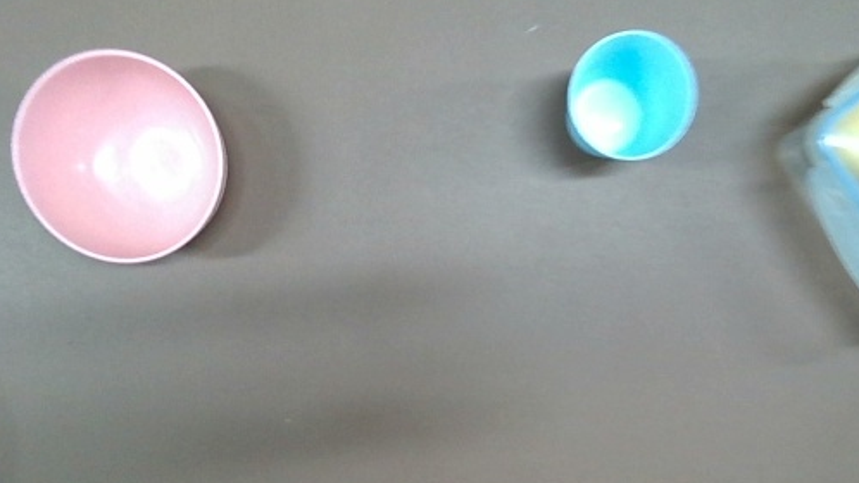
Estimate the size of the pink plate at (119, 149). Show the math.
True span ~ 13.6 cm
Edges: (46, 227), (188, 84)
Apparent span = sqrt((188 - 46)**2 + (227 - 84)**2) = 202 px
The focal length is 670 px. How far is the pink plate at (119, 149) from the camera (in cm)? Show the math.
Depth = focal length * true span / apparent span = 670 * 13.6 / 202 = 45.1 cm
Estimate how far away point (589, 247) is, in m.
0.504
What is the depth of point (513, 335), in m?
0.514
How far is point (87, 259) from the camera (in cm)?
49.8
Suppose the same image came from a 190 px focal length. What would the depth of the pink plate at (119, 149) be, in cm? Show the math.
Depth = focal length * true span / apparent span = 190 * 13.6 / 202 = 12.8 cm
